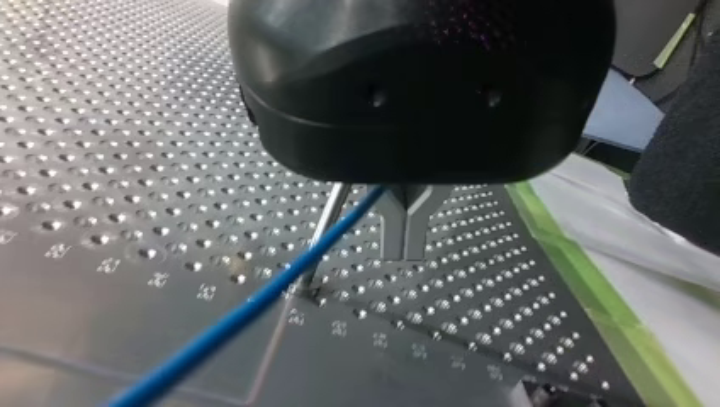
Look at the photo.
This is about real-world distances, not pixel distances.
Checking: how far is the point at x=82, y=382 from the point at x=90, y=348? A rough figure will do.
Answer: 15 mm.
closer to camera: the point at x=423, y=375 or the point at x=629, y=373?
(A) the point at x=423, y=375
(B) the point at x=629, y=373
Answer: A
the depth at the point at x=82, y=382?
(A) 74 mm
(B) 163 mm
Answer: B
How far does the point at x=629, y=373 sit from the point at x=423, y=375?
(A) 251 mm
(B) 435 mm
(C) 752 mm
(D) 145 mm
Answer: D
